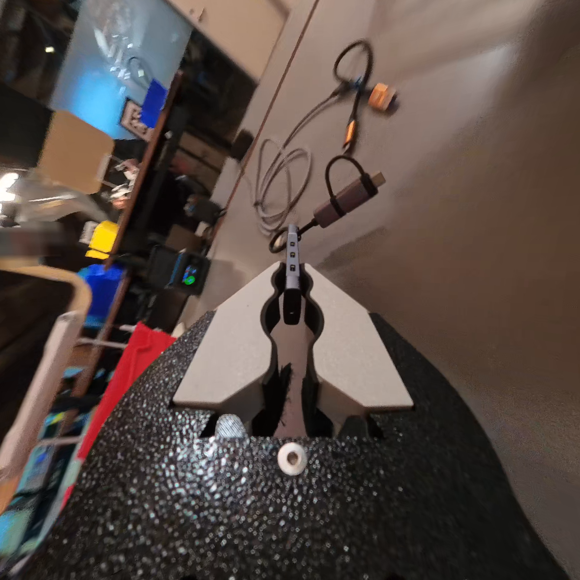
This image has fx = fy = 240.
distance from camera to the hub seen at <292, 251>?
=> 15.1 cm
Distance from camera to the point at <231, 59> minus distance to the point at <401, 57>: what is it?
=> 295.0 cm
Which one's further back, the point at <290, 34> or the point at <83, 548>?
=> the point at <290, 34>
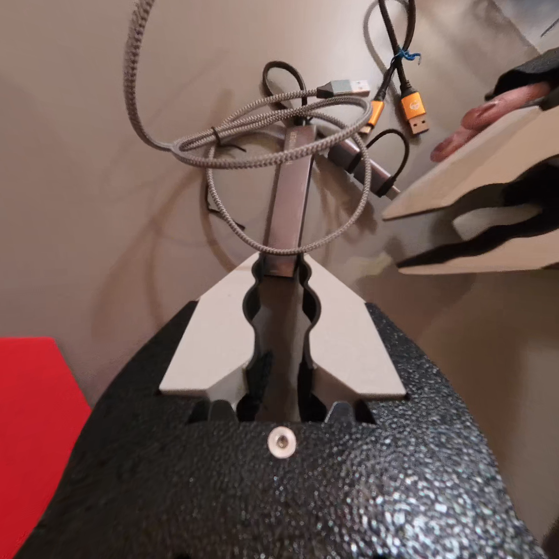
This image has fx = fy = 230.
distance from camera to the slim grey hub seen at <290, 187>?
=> 15.5 cm
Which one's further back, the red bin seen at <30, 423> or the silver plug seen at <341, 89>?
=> the silver plug
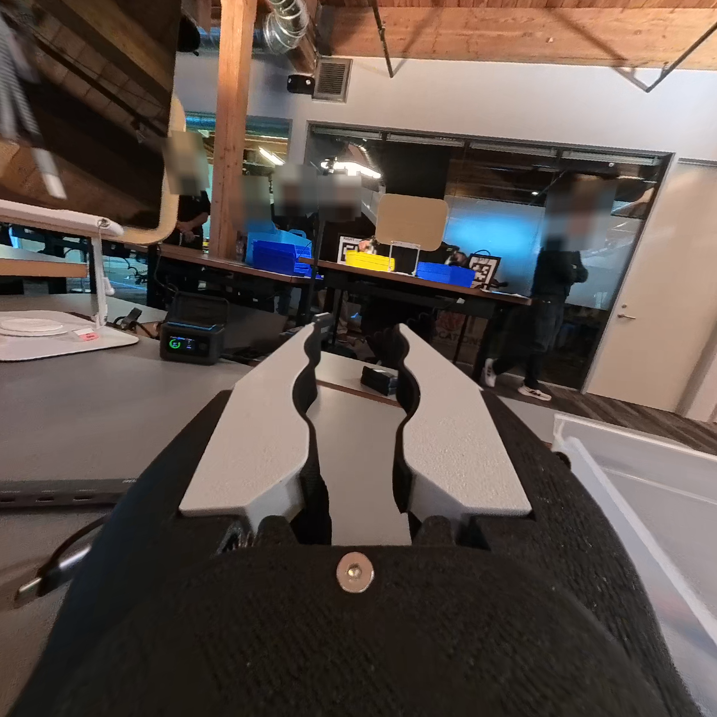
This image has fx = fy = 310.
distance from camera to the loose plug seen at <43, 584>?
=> 14.0 cm
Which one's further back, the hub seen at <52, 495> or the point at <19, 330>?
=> the point at <19, 330>
